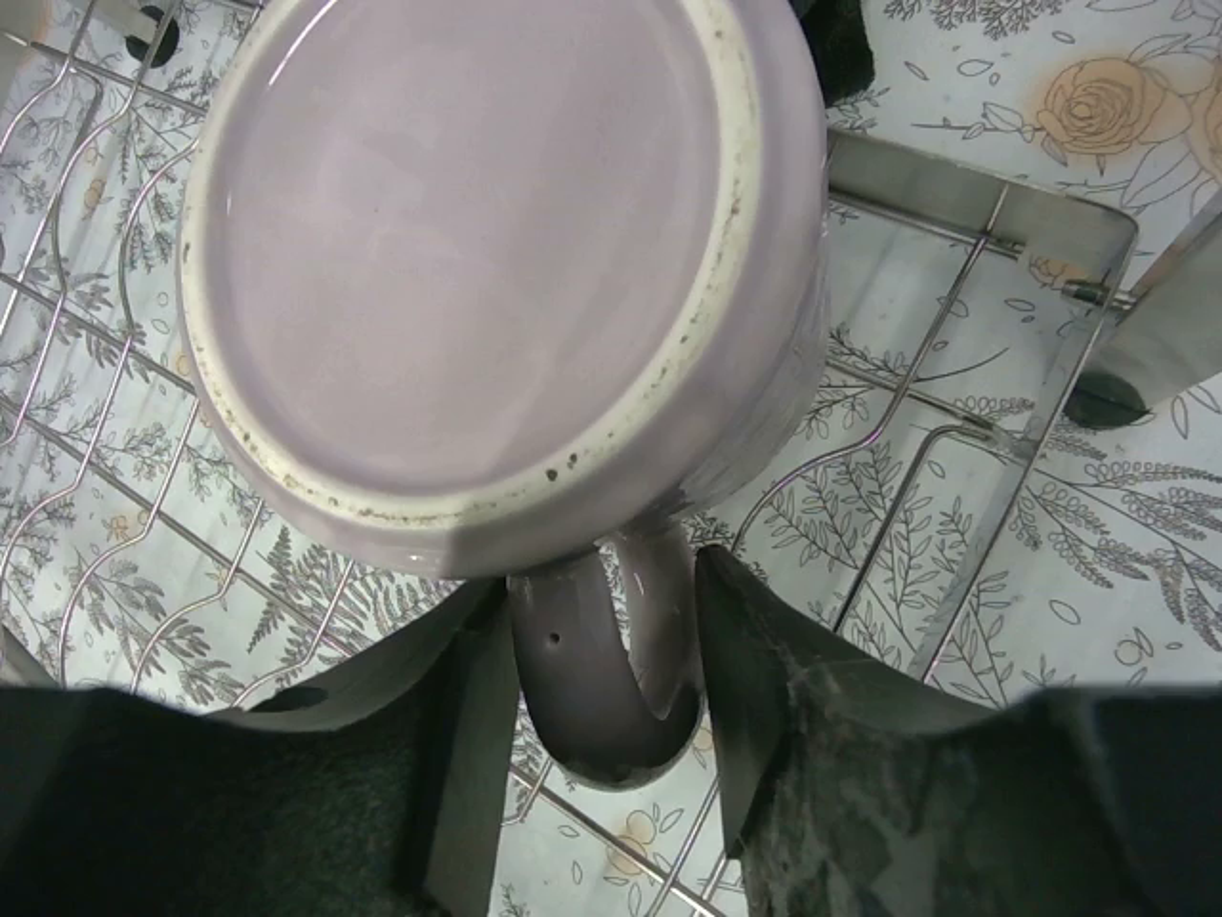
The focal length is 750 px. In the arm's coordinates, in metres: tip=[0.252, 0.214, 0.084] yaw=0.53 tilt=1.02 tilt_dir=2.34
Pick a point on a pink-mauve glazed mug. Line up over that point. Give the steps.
Pink-mauve glazed mug: pixel (503, 239)
Going straight down, the gripper lands at: (614, 560)
Error right in the image ~ 0.008 m (as if seen from straight overhead; perspective puts the point's pixel left of the landing spot)
Error up in the image ~ 0.042 m
Image right, in the arm's axes = (cos(yaw), sin(yaw)) = (cos(0.53), sin(0.53)) = (0.863, 0.506)
Image up, in the arm's axes = (-sin(yaw), cos(yaw)) = (-0.506, 0.863)
Move = error right * image right + error up * image up = 0.008 * (0.863, 0.506) + 0.042 * (-0.506, 0.863) = (-0.014, 0.040) m
New position = tip + move = (0.252, 0.214) + (-0.014, 0.040) = (0.238, 0.254) m
Length of the move = sqrt((-0.014)**2 + 0.040**2) = 0.042 m
Lined up to begin with (within 0.02 m)? 0.042 >= 0.02, so no
